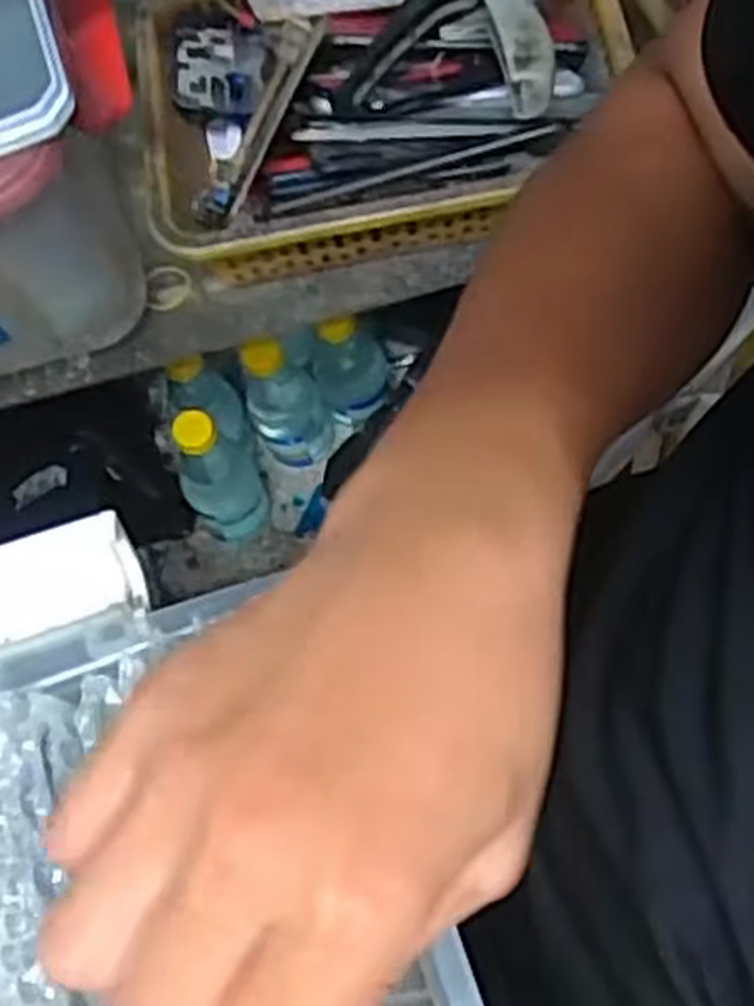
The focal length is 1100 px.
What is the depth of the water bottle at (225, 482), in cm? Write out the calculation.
Edges: (194, 407), (242, 539)
Real size ≈ 12.0 cm
Size in pixels = √((242 − 194)² + (539 − 407)²) = 140 px
Distance = focal length × real size / size in pixels = 1100 × 12.0 / 140 = 94.3 cm
